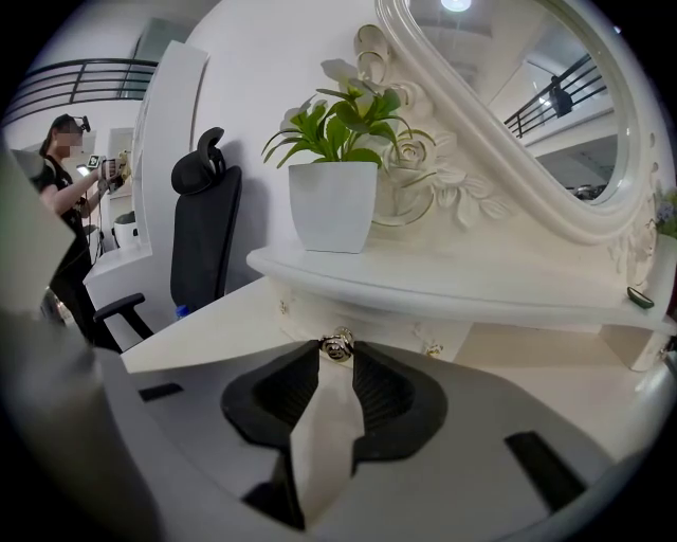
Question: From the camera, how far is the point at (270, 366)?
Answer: about 0.065 m

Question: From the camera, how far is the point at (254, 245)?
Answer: about 0.445 m

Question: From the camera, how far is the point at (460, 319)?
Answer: about 0.065 m

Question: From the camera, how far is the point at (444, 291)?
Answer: about 0.073 m

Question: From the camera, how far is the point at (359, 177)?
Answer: about 0.100 m

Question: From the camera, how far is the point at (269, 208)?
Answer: about 0.371 m

